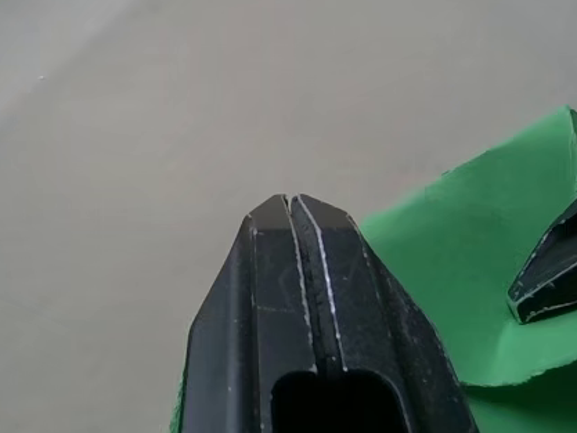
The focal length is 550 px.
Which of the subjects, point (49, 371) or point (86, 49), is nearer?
point (49, 371)

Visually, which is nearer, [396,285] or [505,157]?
[396,285]

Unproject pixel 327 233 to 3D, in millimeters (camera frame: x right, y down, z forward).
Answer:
(5, 2, 76)

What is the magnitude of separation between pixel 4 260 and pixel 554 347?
9.4cm

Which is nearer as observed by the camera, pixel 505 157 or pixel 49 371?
pixel 49 371

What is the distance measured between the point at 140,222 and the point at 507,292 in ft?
0.22

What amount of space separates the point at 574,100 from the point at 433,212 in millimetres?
47

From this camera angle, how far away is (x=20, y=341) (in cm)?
8.9

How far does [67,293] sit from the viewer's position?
9.3 cm

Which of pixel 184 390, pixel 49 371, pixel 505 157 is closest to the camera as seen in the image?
pixel 184 390

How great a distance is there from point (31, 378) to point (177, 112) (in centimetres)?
5.8

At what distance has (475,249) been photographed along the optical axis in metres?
0.10

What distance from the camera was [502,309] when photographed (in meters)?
0.10

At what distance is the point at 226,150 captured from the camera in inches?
4.37

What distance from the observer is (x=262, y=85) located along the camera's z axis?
0.392ft

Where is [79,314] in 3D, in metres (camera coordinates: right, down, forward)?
(-0.036, 0.017, 0.092)

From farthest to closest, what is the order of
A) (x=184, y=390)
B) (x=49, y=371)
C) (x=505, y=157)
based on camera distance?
(x=505, y=157) → (x=49, y=371) → (x=184, y=390)

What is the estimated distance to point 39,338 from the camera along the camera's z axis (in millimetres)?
89

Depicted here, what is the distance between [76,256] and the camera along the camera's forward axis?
0.10 meters

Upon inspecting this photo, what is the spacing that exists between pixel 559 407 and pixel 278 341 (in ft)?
0.19

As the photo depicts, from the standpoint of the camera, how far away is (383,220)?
0.11 meters

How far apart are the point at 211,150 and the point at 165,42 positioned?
0.100 ft

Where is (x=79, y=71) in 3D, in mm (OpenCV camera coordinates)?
(-45, -32, 113)
